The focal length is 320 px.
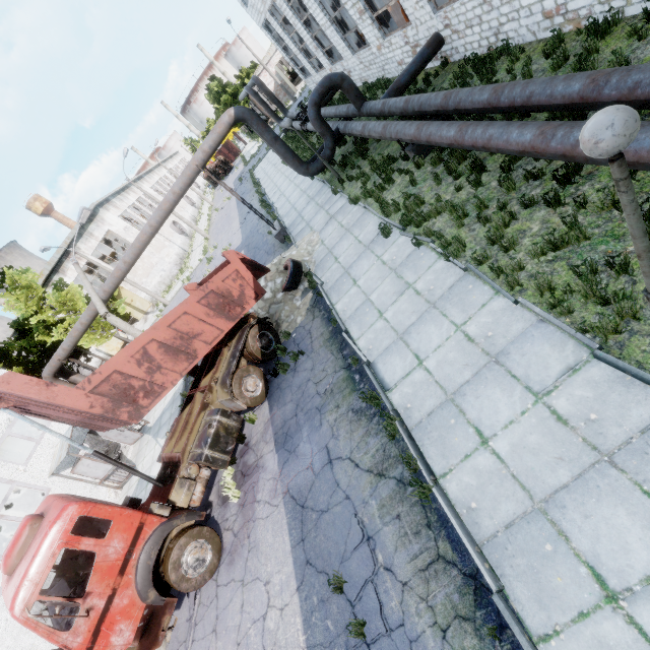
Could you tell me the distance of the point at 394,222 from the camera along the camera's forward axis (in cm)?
978

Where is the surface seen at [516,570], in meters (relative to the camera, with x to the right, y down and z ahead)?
(2.36, 3.02, 4.01)

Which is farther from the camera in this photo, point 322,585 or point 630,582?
point 322,585

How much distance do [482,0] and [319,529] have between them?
15.1 metres

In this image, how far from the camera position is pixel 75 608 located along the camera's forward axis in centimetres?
638

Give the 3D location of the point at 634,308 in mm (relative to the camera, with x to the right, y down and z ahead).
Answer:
(4286, -232, 4504)

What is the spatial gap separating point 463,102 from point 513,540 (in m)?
9.52

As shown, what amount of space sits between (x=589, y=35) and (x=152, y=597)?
15.4m

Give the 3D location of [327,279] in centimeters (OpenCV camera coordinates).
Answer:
(9, -157, 1131)

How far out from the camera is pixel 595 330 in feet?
15.4

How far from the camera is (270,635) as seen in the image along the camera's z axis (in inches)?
235

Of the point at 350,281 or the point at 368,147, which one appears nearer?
the point at 350,281

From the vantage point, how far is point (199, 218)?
52594mm

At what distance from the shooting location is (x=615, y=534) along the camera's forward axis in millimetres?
3574

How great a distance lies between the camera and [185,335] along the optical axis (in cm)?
868

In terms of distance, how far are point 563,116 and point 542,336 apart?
17.9 ft

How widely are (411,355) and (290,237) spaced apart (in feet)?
35.7

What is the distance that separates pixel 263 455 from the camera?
8852 millimetres

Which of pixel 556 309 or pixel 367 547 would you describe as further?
pixel 367 547

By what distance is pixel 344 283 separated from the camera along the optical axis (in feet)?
33.9

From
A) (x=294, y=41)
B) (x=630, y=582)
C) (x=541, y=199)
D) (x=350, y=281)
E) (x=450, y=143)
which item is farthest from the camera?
(x=294, y=41)

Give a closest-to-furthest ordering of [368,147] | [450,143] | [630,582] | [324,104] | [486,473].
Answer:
[630,582] → [486,473] → [450,143] → [368,147] → [324,104]

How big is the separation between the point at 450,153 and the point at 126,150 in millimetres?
31934
